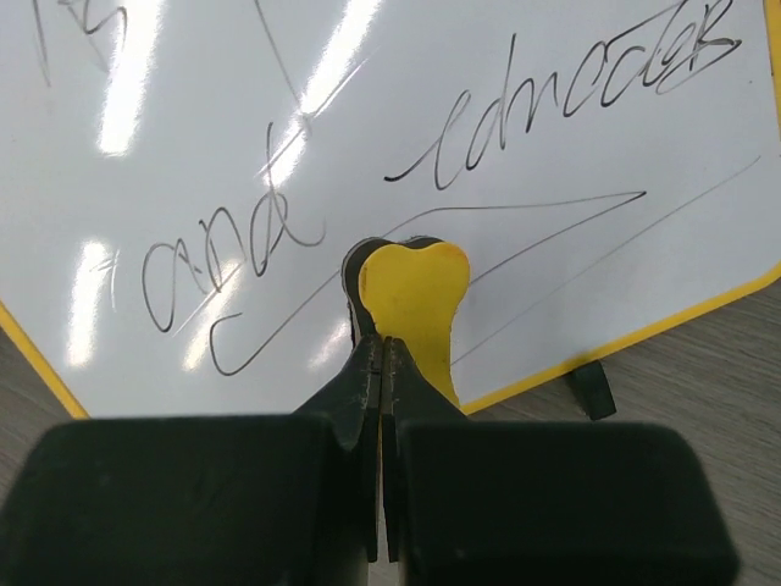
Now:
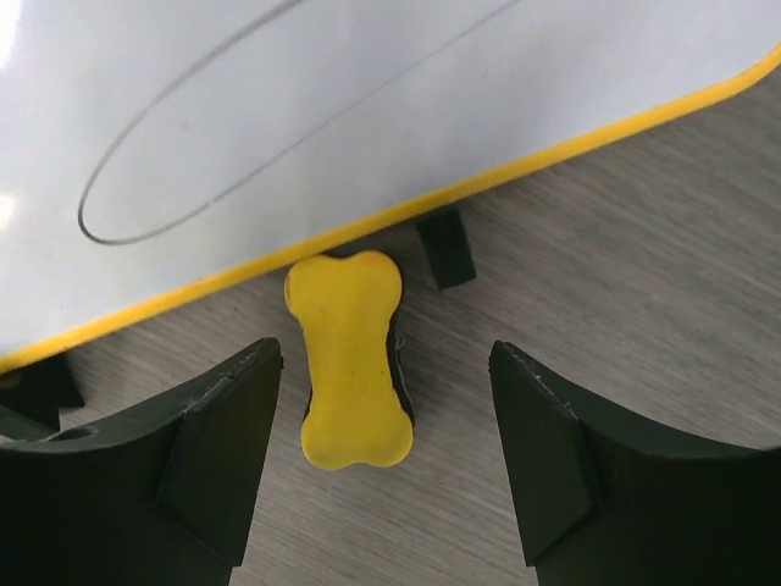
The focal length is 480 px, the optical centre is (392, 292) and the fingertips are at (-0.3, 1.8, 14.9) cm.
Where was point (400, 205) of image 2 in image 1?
[551, 366]
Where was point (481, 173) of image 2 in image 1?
[609, 342]
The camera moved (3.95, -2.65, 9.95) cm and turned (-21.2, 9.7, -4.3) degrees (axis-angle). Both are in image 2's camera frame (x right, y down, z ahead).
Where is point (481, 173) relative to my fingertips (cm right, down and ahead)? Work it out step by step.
Match in image 1: (609, 342)
Lens distortion: too large to triangulate
Depth by eye ≈ 14.2 cm
Right of the camera = (x − centre x) × depth / focal length = (481 − 392) × 14.2 / 480 = 2.6 cm
Down from the camera = (y − centre y) × depth / focal length = (173 − 292) × 14.2 / 480 = -3.5 cm
Offset = (right, down, depth) − fingertips = (2.6, -3.5, 14.2) − (-0.3, 1.8, 14.9) = (2.9, -5.3, -0.7) cm
Is that point where the fingertips would close? no
